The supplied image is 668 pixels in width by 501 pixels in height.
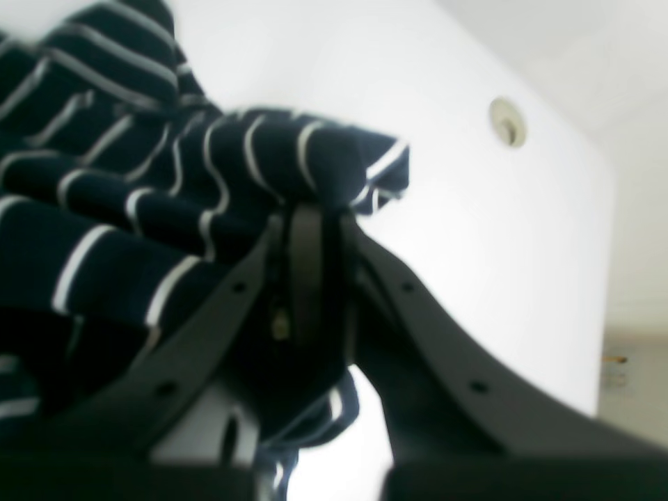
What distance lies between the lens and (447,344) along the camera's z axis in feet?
0.22

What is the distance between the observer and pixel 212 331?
0.07 m

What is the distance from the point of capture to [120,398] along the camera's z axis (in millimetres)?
55

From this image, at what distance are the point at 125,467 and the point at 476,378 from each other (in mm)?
49

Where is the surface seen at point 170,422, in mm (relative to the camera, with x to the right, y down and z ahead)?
(-22, 23, 51)

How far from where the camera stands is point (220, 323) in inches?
2.91

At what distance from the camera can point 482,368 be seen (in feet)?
0.20

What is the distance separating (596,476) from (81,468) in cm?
5.1

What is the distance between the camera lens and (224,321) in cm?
7.4

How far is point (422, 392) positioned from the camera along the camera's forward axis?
0.07 meters

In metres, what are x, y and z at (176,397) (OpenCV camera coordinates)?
(-0.023, 0.022, 0.055)

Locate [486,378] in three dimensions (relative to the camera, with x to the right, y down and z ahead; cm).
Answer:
(2.4, 2.0, 6.0)

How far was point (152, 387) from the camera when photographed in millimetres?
57

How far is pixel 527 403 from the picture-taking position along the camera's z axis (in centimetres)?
5.6

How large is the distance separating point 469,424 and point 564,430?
0.01 m
